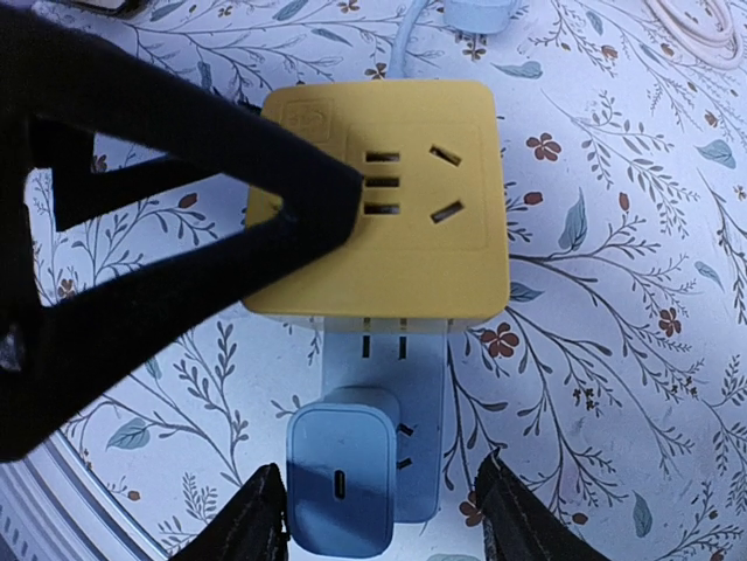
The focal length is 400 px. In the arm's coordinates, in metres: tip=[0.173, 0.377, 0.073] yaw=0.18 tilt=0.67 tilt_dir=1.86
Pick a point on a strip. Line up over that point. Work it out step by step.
Strip: pixel (420, 421)
Spot straight below the gripper: (380, 482)
Error right in the image ≈ 0.011 m
Error up in the image ≈ 0.011 m
Image right, in the arm's axes = (cos(yaw), sin(yaw)) = (cos(0.18), sin(0.18)) = (0.984, 0.179)
Image up, in the arm's axes = (-sin(yaw), cos(yaw)) = (-0.179, 0.984)
Move = error right × image right + error up × image up = 0.011 × (0.984, 0.179) + 0.011 × (-0.179, 0.984) = (0.009, 0.013) m
Goal = tip + move = (0.173, 0.377) + (0.009, 0.013) = (0.182, 0.390) m
Length of the move = √(0.009² + 0.013²) = 0.016 m
Already lined up (within 0.02 m)? 0.016 < 0.02, so yes
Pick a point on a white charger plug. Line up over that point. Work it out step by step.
White charger plug: pixel (344, 485)
Spot straight below the gripper: (380, 482)
Error right in the image ≈ -0.008 m
Error up in the image ≈ 0.000 m
Image right, in the arm's axes = (cos(yaw), sin(yaw)) = (cos(0.18), sin(0.18)) = (0.984, 0.179)
Image up, in the arm's axes = (-sin(yaw), cos(yaw)) = (-0.179, 0.984)
Move = error right × image right + error up × image up = -0.008 × (0.984, 0.179) + 0.000 × (-0.179, 0.984) = (-0.008, -0.001) m
Goal = tip + move = (0.173, 0.377) + (-0.008, -0.001) = (0.165, 0.376) m
Length of the move = √((-0.008)² + (-0.001)²) = 0.008 m
Already lined up (within 0.02 m)? 0.008 < 0.02, so yes
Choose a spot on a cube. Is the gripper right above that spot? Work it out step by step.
Cube: pixel (379, 199)
Spot straight below the gripper: (380, 482)
Error right in the image ≈ 0.004 m
Error up in the image ≈ 0.065 m
Image right, in the arm's axes = (cos(yaw), sin(yaw)) = (cos(0.18), sin(0.18)) = (0.984, 0.179)
Image up, in the arm's axes = (-sin(yaw), cos(yaw)) = (-0.179, 0.984)
Move = error right × image right + error up × image up = 0.004 × (0.984, 0.179) + 0.065 × (-0.179, 0.984) = (-0.008, 0.065) m
Goal = tip + move = (0.173, 0.377) + (-0.008, 0.065) = (0.165, 0.442) m
Length of the move = √((-0.008)² + 0.065²) = 0.065 m
Lined up (within 0.02 m)? 0.065 ≥ 0.02, so no
